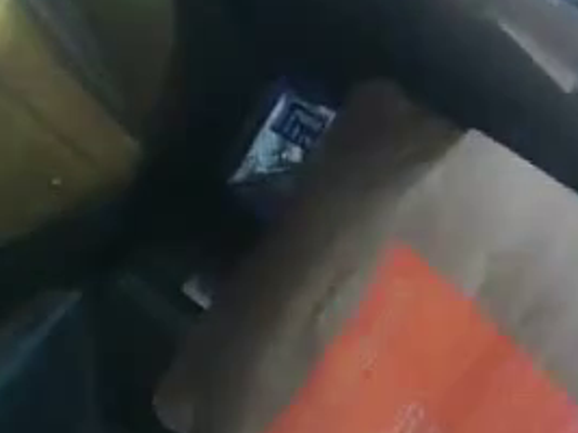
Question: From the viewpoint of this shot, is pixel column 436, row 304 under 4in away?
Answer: No

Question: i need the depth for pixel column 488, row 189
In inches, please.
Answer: 8.4in or so.

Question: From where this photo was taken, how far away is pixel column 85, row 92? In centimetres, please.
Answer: I'd estimate 19.3cm.

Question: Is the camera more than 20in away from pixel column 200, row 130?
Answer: No

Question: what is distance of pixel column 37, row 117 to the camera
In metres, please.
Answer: Depth: 0.184m.

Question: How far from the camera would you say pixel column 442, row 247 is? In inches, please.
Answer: I'd say 8.6in.

